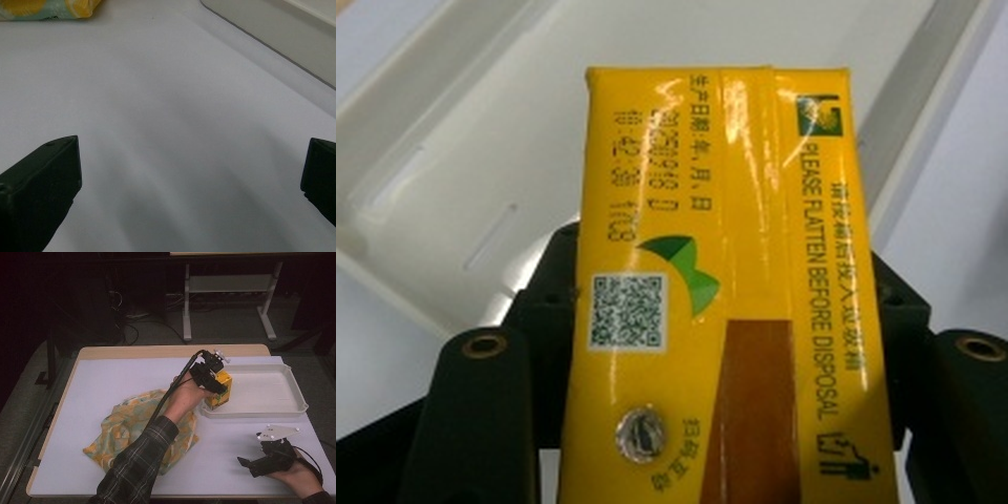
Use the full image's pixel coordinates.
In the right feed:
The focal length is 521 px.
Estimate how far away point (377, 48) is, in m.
0.26
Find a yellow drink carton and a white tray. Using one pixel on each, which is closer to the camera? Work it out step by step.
Yellow drink carton: at (722, 287), depth: about 7.8 cm
White tray: at (506, 120), depth: about 24.8 cm
Comparison: 7.8 < 24.8
Closer to the camera: yellow drink carton
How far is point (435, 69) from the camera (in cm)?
23.9
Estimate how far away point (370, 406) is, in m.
0.20
